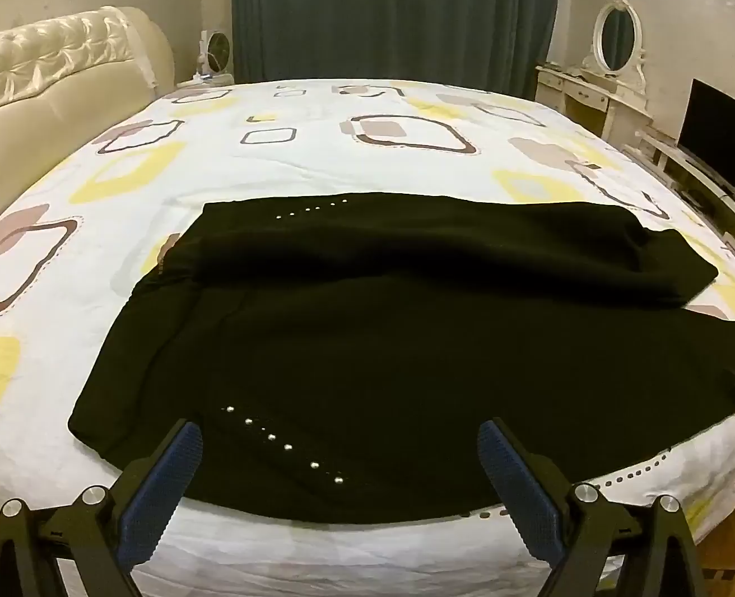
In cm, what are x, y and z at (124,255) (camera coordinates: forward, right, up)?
(32.4, -28.0, 5.6)

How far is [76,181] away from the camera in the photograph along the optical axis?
1.680ft

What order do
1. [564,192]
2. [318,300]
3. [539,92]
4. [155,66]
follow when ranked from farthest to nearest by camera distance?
[539,92]
[155,66]
[564,192]
[318,300]

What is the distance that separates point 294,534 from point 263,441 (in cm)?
5.8

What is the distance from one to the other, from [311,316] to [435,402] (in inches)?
4.24

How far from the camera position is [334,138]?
1.981 ft

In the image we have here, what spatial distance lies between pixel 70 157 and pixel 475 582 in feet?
3.947

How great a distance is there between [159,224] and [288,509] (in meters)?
0.373

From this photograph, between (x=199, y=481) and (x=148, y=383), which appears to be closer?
(x=199, y=481)

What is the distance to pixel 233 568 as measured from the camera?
0.434ft

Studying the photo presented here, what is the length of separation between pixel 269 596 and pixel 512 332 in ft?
0.809

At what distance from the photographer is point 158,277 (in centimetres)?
26.6

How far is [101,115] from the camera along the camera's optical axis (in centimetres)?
79.8

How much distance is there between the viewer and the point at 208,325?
0.237m

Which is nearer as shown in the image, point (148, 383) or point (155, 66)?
point (148, 383)

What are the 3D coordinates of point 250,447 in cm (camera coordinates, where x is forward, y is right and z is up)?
(17.6, -6.7, -8.5)

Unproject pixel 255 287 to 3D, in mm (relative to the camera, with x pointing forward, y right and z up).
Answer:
(270, -91, 10)

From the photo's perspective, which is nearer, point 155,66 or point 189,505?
point 189,505

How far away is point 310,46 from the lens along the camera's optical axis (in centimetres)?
221.7

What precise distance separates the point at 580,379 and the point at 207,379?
0.897ft

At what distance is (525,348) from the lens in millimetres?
243

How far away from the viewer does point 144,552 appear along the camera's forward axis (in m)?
0.052

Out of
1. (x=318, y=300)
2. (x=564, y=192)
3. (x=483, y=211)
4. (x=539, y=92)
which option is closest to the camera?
(x=318, y=300)
